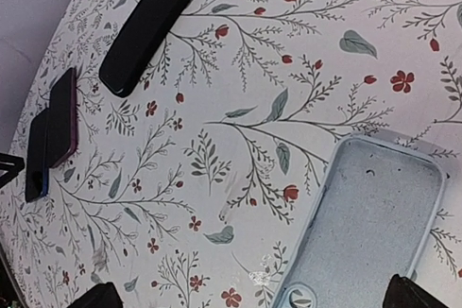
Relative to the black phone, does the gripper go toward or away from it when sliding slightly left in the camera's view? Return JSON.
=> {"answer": "toward"}
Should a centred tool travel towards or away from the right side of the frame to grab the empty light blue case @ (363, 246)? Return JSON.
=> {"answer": "towards"}
